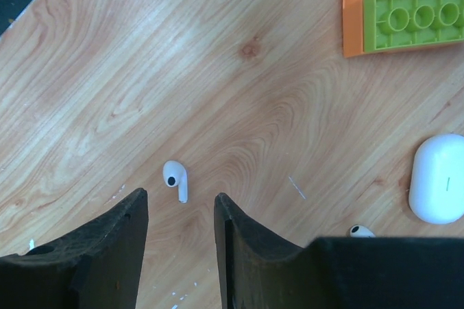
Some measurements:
Right now, the white earbud seen at [173, 169] is 5.3 cm from the gripper tips.
